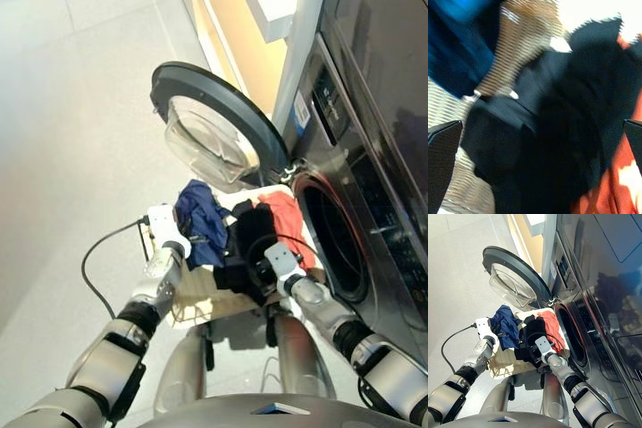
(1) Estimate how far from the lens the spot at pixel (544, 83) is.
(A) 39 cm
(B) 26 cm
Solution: B
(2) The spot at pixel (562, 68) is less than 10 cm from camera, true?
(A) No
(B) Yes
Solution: A
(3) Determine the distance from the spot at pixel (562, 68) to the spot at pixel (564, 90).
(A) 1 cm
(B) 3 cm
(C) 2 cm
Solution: B
